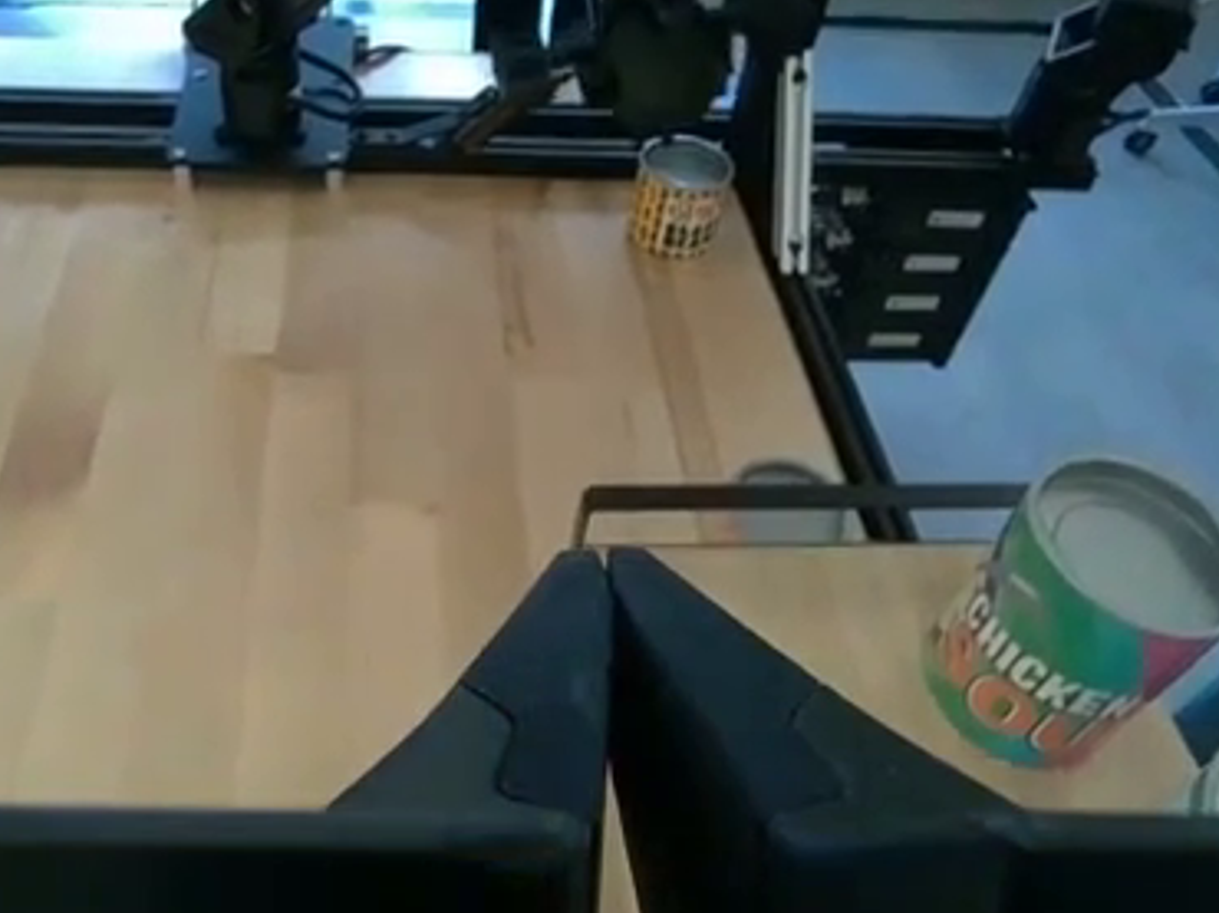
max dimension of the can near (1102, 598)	10.1 cm
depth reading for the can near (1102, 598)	29.1 cm
